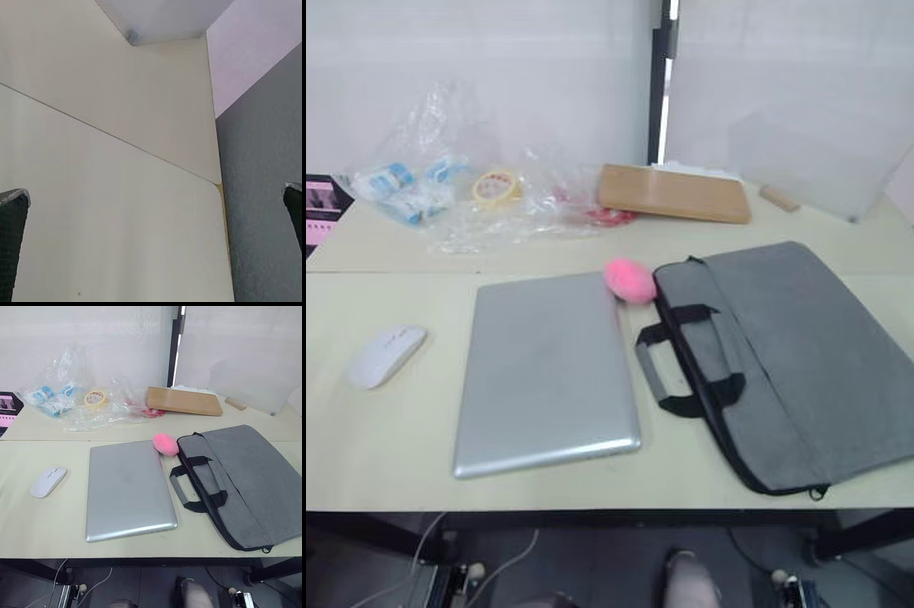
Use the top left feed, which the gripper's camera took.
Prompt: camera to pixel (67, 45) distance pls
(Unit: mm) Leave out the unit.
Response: 369

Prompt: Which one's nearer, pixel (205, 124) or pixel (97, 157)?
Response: pixel (97, 157)

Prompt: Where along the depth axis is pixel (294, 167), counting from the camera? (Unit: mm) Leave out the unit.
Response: 375

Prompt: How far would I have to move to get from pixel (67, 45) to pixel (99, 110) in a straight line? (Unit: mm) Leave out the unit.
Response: 79

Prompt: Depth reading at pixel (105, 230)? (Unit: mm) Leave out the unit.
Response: 268

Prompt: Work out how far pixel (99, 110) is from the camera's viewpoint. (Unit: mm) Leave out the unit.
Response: 345

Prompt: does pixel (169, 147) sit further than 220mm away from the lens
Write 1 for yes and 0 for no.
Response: 1

